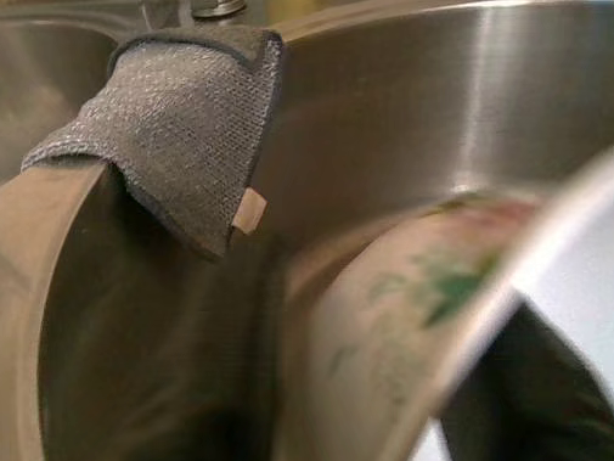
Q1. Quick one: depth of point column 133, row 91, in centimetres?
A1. about 23.4 cm

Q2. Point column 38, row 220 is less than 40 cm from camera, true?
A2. yes

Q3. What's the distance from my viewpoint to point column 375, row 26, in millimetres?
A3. about 309 mm

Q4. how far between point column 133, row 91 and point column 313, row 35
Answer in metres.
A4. about 0.119 m

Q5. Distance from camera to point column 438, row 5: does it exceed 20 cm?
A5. yes

